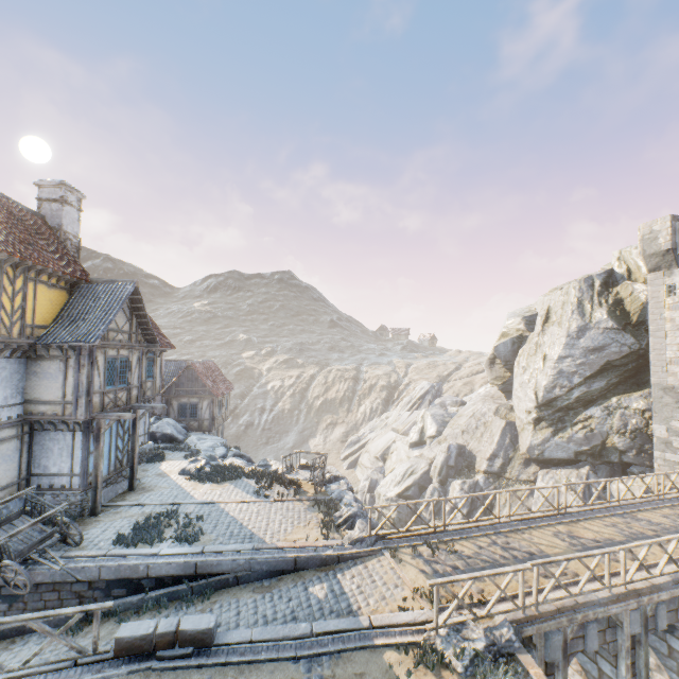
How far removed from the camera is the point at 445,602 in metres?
9.13

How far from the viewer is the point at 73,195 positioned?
16.9 metres

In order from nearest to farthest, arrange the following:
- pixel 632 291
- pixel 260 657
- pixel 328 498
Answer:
pixel 260 657 → pixel 328 498 → pixel 632 291

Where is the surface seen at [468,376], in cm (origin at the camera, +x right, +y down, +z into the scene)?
(2374, 674, 6253)

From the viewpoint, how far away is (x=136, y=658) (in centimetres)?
734

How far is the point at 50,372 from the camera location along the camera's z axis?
44.2ft

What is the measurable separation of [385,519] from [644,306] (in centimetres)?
2220

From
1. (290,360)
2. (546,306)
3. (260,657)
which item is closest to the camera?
(260,657)

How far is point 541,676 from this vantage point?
7086 mm

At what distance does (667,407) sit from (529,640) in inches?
684

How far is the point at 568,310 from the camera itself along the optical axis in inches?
1015

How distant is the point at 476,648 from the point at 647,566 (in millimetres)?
7687

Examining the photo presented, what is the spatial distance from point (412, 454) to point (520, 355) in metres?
15.8

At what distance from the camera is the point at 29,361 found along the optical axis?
13.5m

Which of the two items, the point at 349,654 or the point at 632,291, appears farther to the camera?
the point at 632,291

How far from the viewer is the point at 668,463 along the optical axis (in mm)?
18828

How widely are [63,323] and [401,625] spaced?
52.9 ft

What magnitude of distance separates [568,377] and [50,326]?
30.5 meters

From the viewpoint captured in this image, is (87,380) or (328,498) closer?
(87,380)

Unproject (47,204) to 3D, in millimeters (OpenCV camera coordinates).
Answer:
(-13950, -6456, 16203)

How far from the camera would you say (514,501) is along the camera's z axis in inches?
1049

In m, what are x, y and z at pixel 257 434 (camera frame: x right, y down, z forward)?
(-12.83, 14.81, 52.97)

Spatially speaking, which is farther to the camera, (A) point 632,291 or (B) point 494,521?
(A) point 632,291
